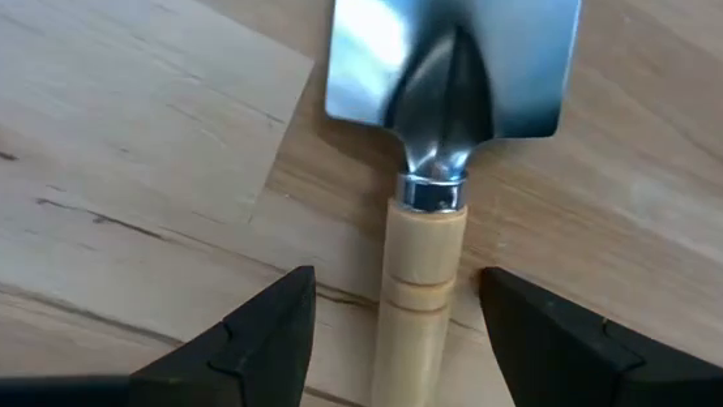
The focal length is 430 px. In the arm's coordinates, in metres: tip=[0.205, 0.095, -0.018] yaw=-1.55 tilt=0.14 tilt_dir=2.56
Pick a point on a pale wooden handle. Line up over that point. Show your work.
Pale wooden handle: pixel (414, 326)
Spot straight below the gripper: (408, 280)
Offset right in the image ≈ 0.001 m
Offset up in the image ≈ -0.001 m
Image right, in the arm's axes = (cos(yaw), sin(yaw)) = (cos(-1.55), sin(-1.55)) = (0.021, -1.000)
Image up, in the arm's axes = (-sin(yaw), cos(yaw)) = (1.000, 0.021)
Move = offset right × image right + offset up × image up = 0.001 × (0.021, -1.000) + (-0.001) × (1.000, 0.021) = (-0.001, -0.001) m
New position = tip + move = (0.205, 0.095) + (-0.001, -0.001) = (0.204, 0.094) m
Length of the move = √((-0.001)² + (-0.001)²) = 0.001 m
Lined up before moving (within 0.02 m)? 0.001 < 0.02, so yes
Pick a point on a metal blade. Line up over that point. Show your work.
Metal blade: pixel (456, 52)
Spot straight below the gripper: (408, 280)
Offset right in the image ≈ 0.006 m
Offset up in the image ≈ 0.057 m
Image right, in the arm's axes = (cos(yaw), sin(yaw)) = (cos(-1.55), sin(-1.55)) = (0.021, -1.000)
Image up, in the arm's axes = (-sin(yaw), cos(yaw)) = (1.000, 0.021)
Move = offset right × image right + offset up × image up = 0.006 × (0.021, -1.000) + 0.057 × (1.000, 0.021) = (0.057, -0.005) m
New position = tip + move = (0.205, 0.095) + (0.057, -0.005) = (0.262, 0.090) m
Length of the move = √(0.057² + (-0.005)²) = 0.057 m
Lined up before moving (within 0.02 m)? 0.057 ≥ 0.02, so no
